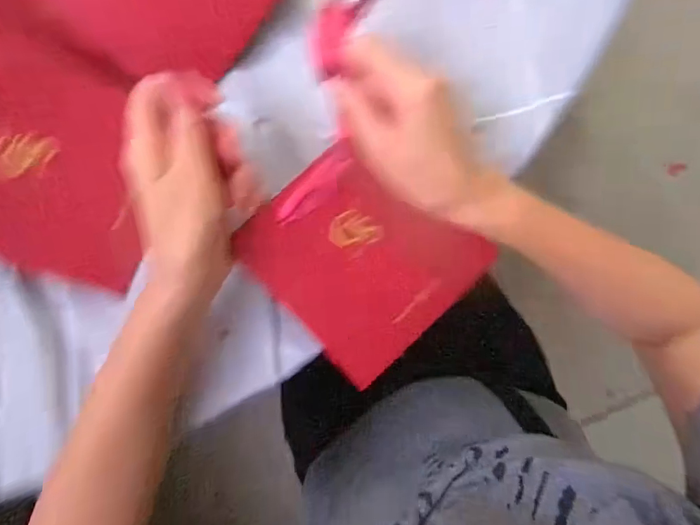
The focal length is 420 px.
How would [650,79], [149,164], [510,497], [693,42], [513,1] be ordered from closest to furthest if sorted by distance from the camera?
[149,164] < [510,497] < [513,1] < [693,42] < [650,79]

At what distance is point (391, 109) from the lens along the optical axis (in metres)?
0.24

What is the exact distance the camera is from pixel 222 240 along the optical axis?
25.1 cm

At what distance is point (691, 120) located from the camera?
1.60m

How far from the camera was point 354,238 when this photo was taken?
286 mm

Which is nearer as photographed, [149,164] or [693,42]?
[149,164]

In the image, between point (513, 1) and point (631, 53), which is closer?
point (513, 1)

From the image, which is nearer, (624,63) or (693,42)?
(693,42)

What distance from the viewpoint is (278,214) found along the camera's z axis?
0.27m

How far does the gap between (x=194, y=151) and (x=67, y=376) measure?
0.635 feet

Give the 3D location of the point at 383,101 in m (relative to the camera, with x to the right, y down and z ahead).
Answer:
(0.020, -0.094, 0.245)

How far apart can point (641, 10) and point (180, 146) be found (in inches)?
75.18

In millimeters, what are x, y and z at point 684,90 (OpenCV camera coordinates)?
(1275, -658, 1581)

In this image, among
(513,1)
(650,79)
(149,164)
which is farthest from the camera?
(650,79)

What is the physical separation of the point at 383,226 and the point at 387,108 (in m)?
0.08

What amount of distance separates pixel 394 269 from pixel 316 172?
3.37 inches

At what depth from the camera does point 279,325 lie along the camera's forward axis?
29.9cm

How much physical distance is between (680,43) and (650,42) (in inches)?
3.78

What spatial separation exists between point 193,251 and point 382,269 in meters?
0.12

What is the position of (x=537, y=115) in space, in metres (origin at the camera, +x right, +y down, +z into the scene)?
(0.142, -0.111, 0.316)

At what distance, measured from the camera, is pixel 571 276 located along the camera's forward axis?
294 mm

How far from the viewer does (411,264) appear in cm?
29.7

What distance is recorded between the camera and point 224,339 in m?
0.31
